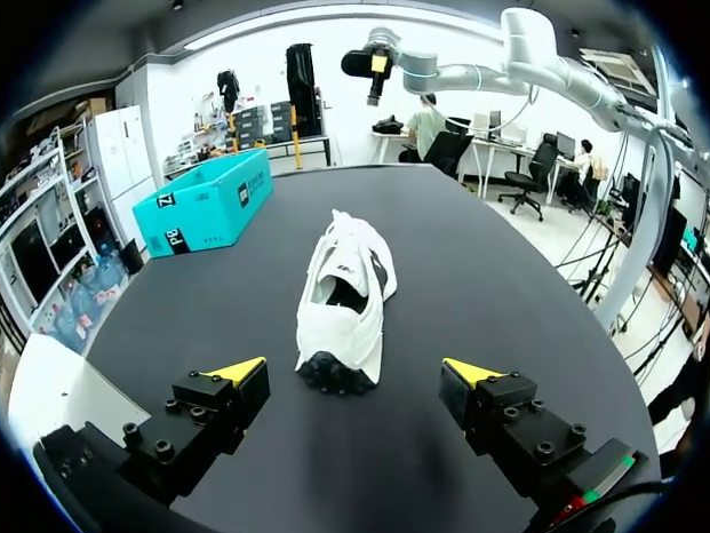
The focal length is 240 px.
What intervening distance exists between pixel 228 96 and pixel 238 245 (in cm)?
242.7

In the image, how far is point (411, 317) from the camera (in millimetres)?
319

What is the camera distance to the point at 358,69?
1.321 feet

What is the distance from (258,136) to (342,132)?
3.462ft

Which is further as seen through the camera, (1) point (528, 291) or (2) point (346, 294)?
(1) point (528, 291)

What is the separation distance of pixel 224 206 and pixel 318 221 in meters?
0.225

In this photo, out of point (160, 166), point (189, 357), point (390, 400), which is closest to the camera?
point (390, 400)

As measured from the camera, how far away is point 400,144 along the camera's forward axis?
276.0cm

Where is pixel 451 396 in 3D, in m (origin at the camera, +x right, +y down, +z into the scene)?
(0.042, 0.056, 0.089)

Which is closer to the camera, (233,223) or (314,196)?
(233,223)

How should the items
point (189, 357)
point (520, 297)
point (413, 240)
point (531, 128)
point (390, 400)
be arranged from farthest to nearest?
point (531, 128)
point (413, 240)
point (520, 297)
point (189, 357)
point (390, 400)

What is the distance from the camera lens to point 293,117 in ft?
6.833

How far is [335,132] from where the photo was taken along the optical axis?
2765mm

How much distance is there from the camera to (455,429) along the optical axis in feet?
0.618

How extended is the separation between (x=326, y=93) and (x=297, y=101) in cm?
78.4

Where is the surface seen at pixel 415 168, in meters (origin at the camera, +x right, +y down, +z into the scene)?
(0.264, -0.429, 0.975)

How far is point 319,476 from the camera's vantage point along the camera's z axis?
15.8 cm

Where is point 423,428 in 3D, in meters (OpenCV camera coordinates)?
(0.068, 0.161, 0.195)

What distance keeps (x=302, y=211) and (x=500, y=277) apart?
50.3 centimetres

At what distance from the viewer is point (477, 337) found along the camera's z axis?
0.280 metres

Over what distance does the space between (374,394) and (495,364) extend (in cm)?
15.4

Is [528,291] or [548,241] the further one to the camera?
[548,241]

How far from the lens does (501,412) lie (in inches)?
2.17
